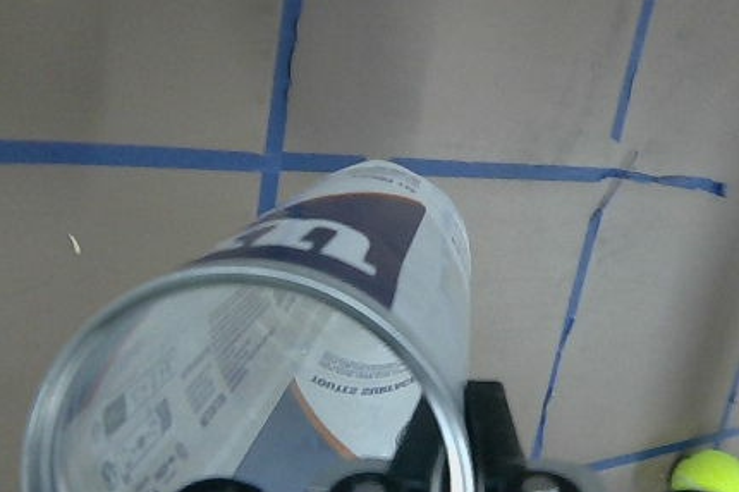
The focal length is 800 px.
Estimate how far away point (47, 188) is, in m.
0.343
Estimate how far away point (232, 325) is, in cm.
22.5
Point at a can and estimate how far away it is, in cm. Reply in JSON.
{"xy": [274, 363], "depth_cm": 22.1}
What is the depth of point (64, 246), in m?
0.356
